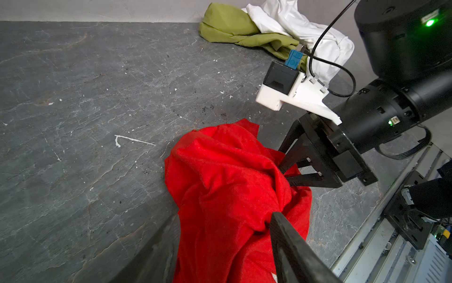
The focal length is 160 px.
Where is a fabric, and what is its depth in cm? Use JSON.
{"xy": [227, 183], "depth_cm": 17.6}
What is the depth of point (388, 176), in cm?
37.8
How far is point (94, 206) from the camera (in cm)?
21.3
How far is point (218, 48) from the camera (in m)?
0.512
